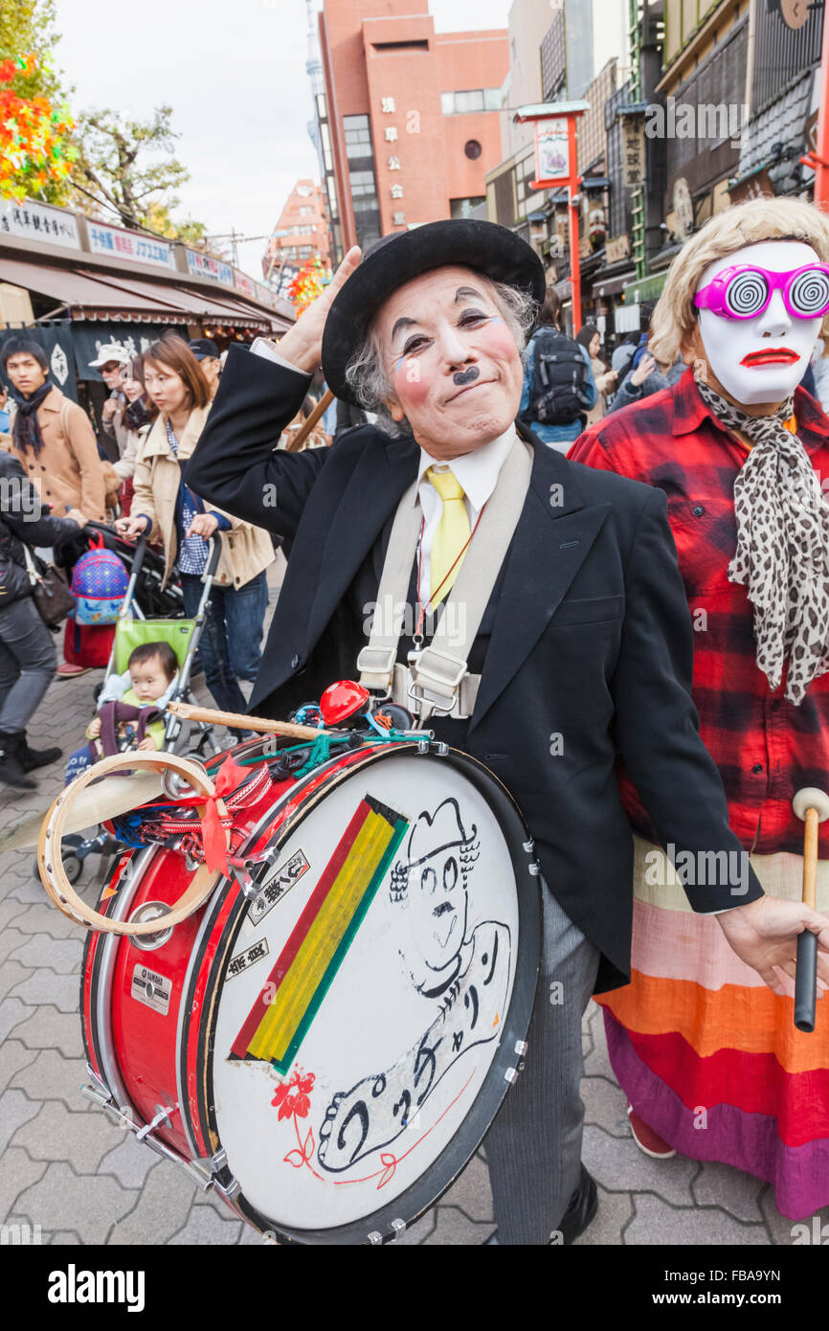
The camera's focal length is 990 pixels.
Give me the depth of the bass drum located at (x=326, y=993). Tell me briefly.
The camera sees the bass drum located at (x=326, y=993) at a depth of 42.1 in.
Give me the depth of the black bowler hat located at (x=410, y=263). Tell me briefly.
The camera sees the black bowler hat located at (x=410, y=263) at a depth of 47.0 in.
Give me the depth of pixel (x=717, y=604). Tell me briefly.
The camera sees pixel (x=717, y=604) at a depth of 56.1 in.
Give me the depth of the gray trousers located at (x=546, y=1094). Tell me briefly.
The camera sees the gray trousers located at (x=546, y=1094) at a depth of 54.2 in.
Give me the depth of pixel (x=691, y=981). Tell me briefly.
The camera sees pixel (x=691, y=981) at a depth of 62.3 in.
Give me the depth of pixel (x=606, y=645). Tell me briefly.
The camera sees pixel (x=606, y=645) at a depth of 47.4 in.
